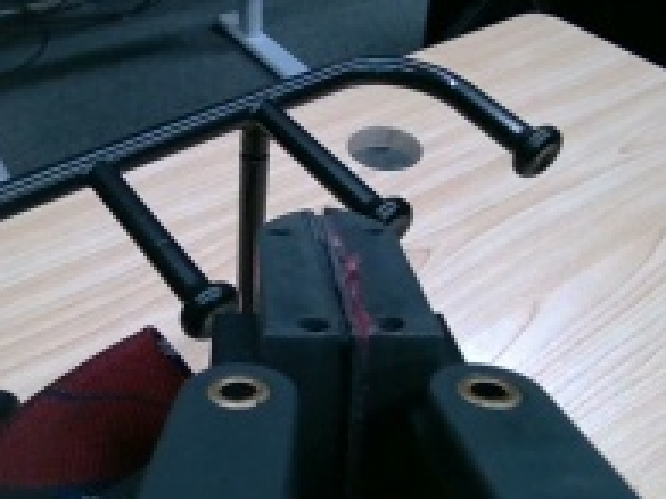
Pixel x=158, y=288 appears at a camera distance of 39 cm.
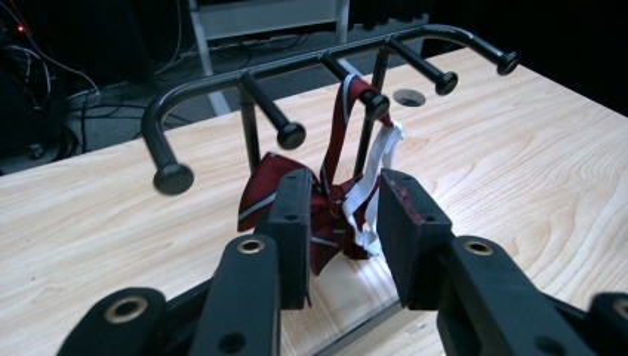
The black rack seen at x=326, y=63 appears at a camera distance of 17 cm.
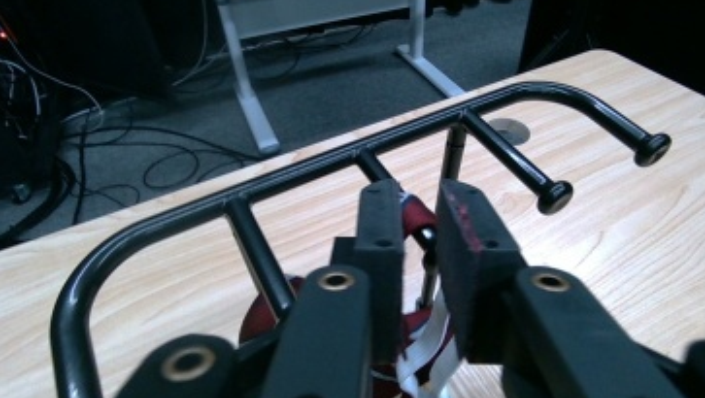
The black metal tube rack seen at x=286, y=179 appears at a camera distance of 14 cm.
